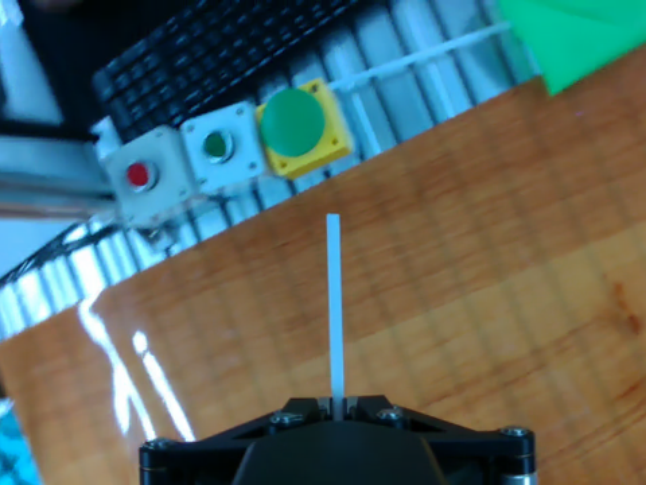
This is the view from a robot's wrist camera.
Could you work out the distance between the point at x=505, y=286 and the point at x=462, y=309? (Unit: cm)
4.0 cm
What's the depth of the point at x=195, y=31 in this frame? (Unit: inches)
20.7 in
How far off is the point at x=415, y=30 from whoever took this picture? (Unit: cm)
50.8 cm
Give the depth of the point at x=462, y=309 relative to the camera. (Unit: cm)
49.9 cm
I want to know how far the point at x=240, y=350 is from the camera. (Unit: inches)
21.0 in
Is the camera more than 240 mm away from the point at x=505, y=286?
Yes
